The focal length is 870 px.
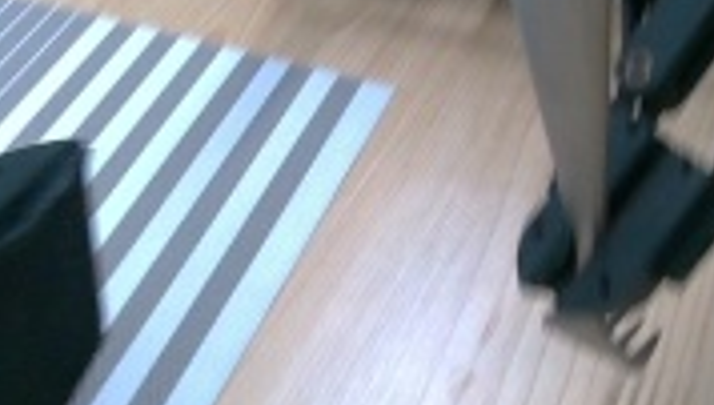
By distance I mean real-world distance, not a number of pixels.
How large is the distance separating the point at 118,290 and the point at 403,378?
107 mm

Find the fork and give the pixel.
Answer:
(563, 22)

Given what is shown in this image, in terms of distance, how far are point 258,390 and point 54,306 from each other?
0.648 feet

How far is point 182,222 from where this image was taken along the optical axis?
0.326 meters

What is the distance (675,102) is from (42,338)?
0.437ft

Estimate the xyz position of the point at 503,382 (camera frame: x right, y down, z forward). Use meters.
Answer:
(0.046, 0.057, 0.271)

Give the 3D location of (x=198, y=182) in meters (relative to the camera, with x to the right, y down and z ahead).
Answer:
(-0.060, -0.008, 0.337)

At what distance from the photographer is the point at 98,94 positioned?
375 millimetres

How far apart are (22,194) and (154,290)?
0.228 meters

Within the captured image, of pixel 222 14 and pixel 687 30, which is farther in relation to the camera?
pixel 222 14

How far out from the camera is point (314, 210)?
0.322m

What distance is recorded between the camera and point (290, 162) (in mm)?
338

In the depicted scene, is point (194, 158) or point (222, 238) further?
point (194, 158)

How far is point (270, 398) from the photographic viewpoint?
0.277m

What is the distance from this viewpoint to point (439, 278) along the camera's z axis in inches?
11.72

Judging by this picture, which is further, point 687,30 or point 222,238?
point 222,238

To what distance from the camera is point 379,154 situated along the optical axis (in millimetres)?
336

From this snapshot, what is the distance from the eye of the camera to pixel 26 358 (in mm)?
82
